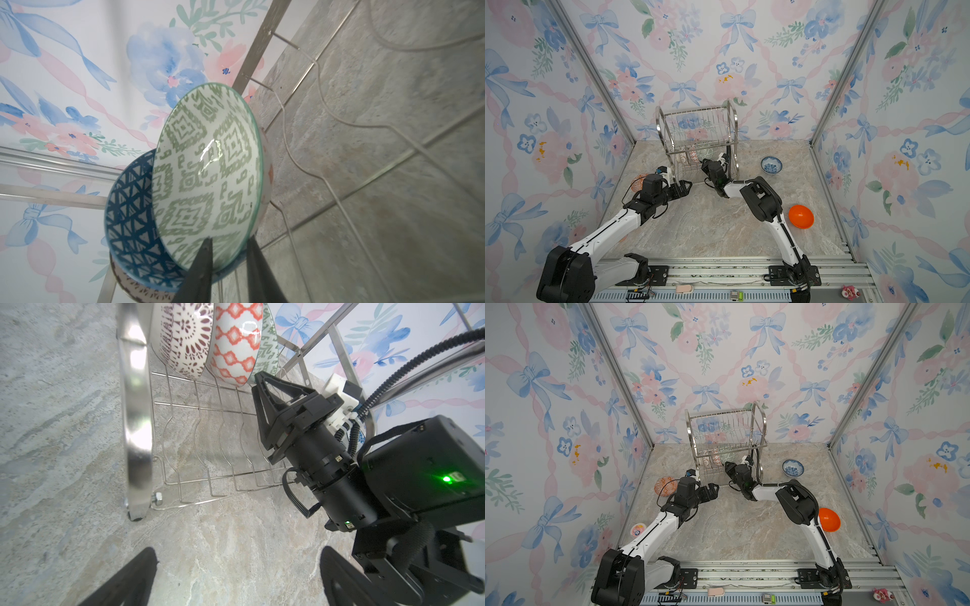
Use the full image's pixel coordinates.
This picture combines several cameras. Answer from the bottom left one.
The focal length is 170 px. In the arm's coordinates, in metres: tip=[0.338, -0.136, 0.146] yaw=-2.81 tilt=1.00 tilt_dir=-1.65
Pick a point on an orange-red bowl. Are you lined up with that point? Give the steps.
Orange-red bowl: at (233, 345)
Going straight down, the gripper lands at: (176, 547)
Error right in the image ≈ 0.006 m
Error up in the image ≈ 0.188 m
Image right, in the arm's axes = (cos(yaw), sin(yaw)) = (cos(-2.81), sin(-2.81)) = (-0.946, -0.326)
Image up, in the arm's axes = (-sin(yaw), cos(yaw)) = (0.326, -0.946)
Move = error right * image right + error up * image up = 0.006 * (-0.946, -0.326) + 0.188 * (0.326, -0.946) = (0.056, -0.180) m
Target = tip + move = (0.338, -0.136) + (0.056, -0.180) = (0.394, -0.316) m
Distance to move = sqrt(0.056^2 + (-0.180)^2) = 0.189 m
Lined up (within 0.02 m)? 0.189 >= 0.02, so no
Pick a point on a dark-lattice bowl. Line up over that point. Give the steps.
Dark-lattice bowl: at (183, 337)
Going straight down, the gripper lands at: (176, 547)
Error right in the image ≈ -0.043 m (measured parallel to the ground, though from here the point appears right of the landing spot)
Error up in the image ≈ 0.174 m
Image right, in the arm's axes = (cos(yaw), sin(yaw)) = (cos(-2.81), sin(-2.81)) = (-0.946, -0.326)
Image up, in the arm's axes = (-sin(yaw), cos(yaw)) = (0.326, -0.946)
Move = error right * image right + error up * image up = -0.043 * (-0.946, -0.326) + 0.174 * (0.326, -0.946) = (0.097, -0.151) m
Target = tip + move = (0.338, -0.136) + (0.097, -0.151) = (0.435, -0.287) m
Distance to move = sqrt(0.097^2 + (-0.151)^2) = 0.179 m
Lined up already (within 0.02 m)? 0.179 >= 0.02, so no
